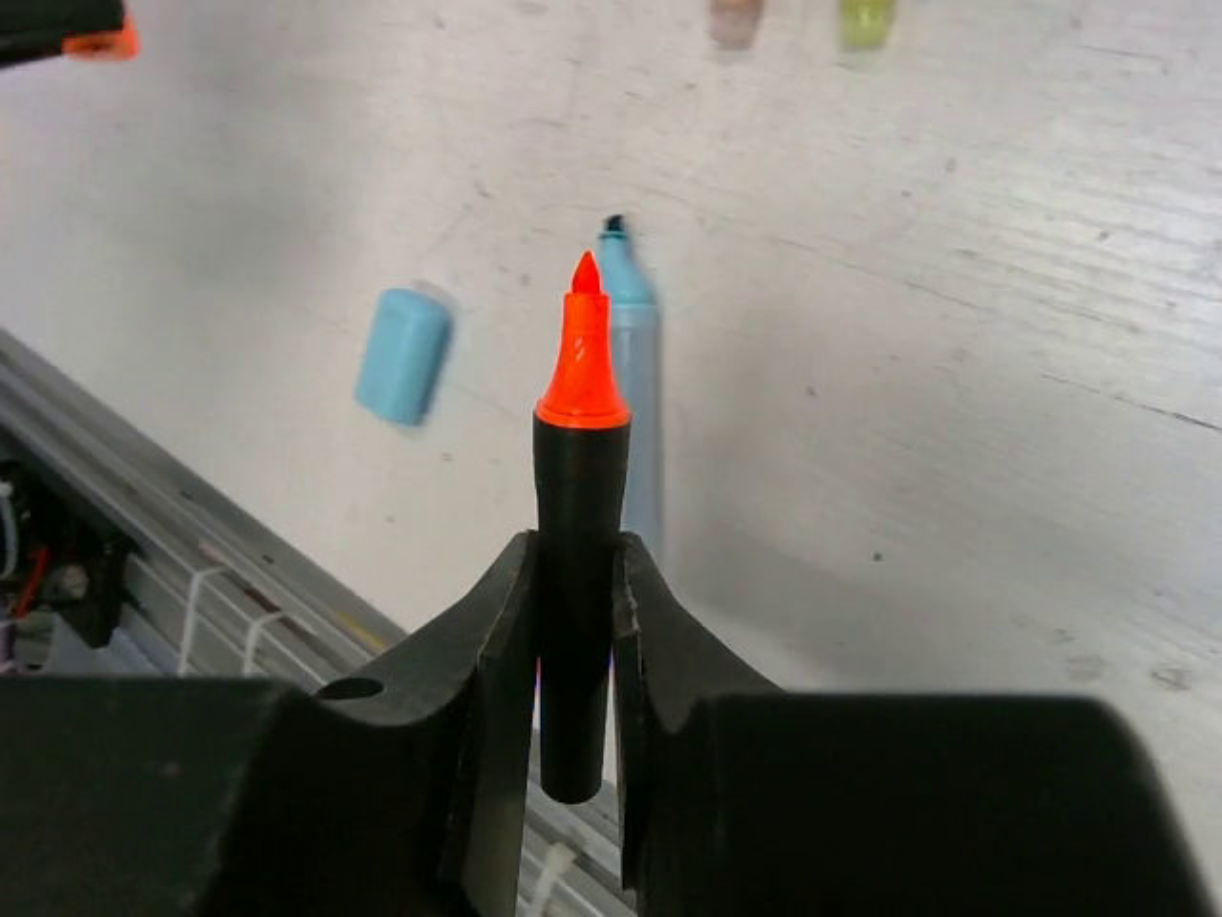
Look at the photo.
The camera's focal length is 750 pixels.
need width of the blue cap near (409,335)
2.4 cm

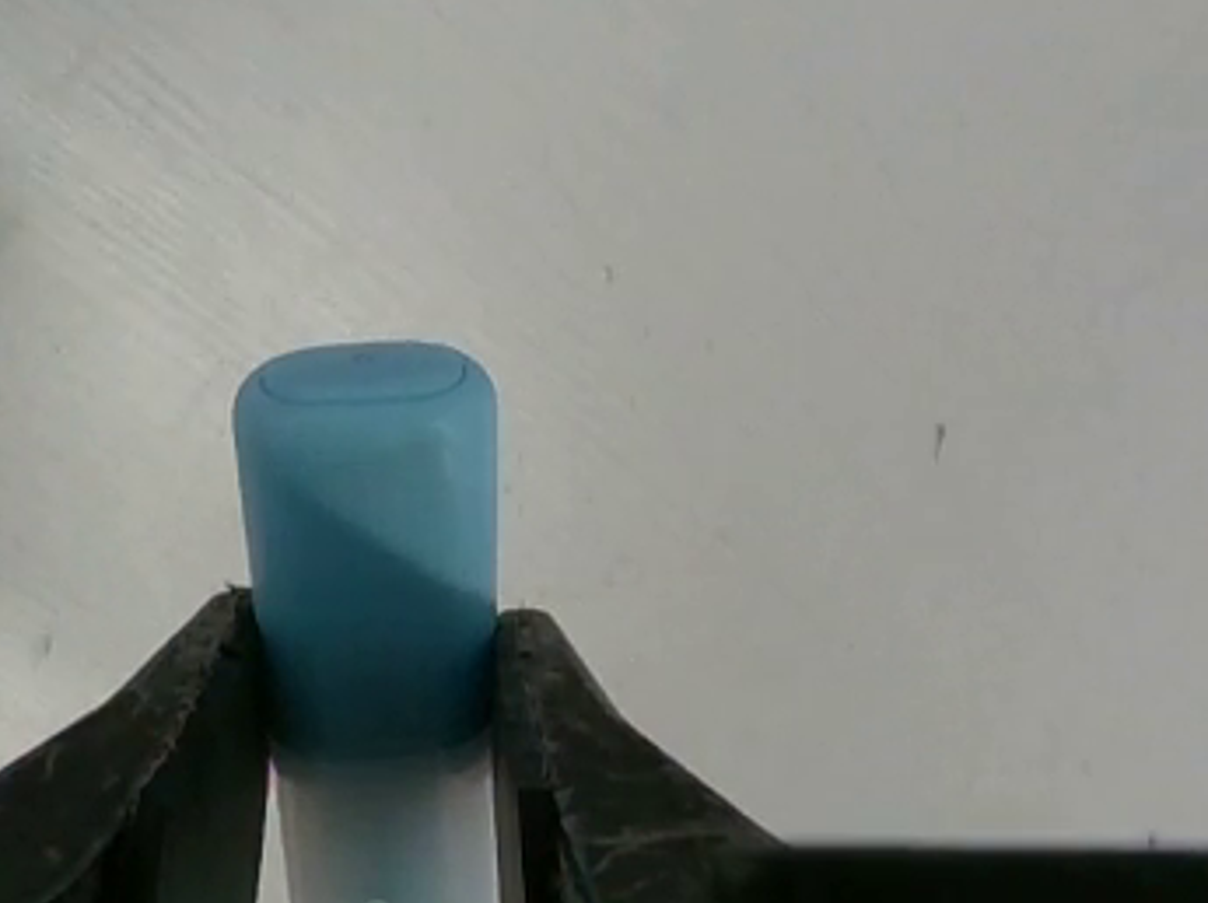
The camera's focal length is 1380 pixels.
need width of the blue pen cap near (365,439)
2.3 cm

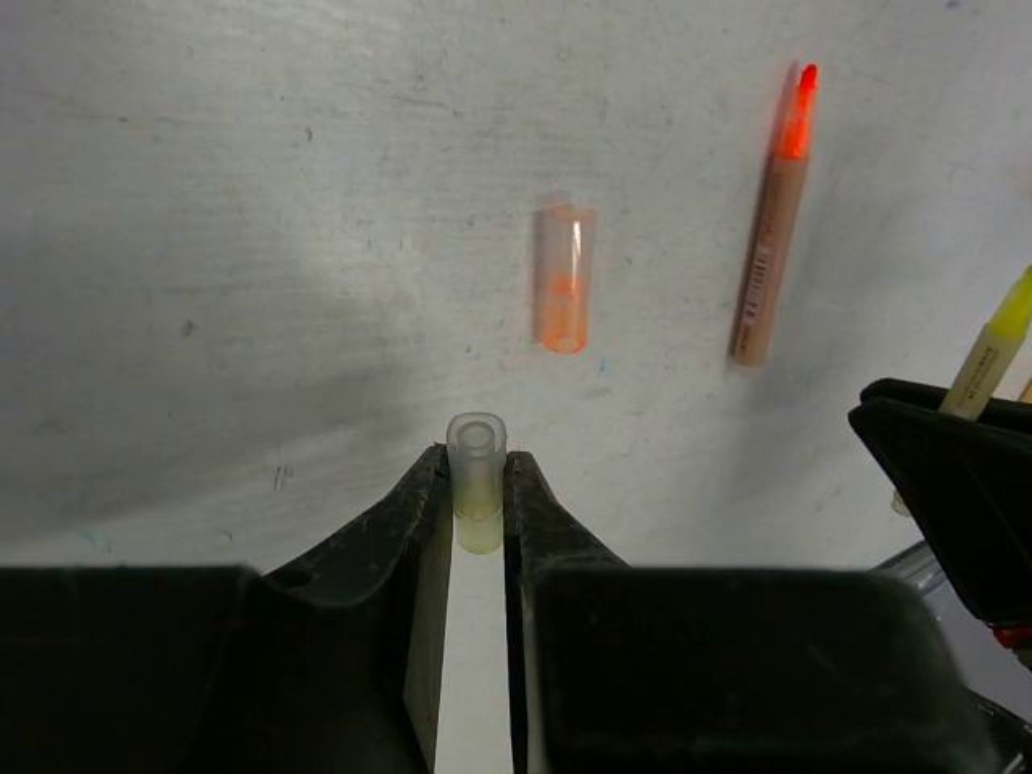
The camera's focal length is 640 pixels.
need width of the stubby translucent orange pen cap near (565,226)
1.4 cm

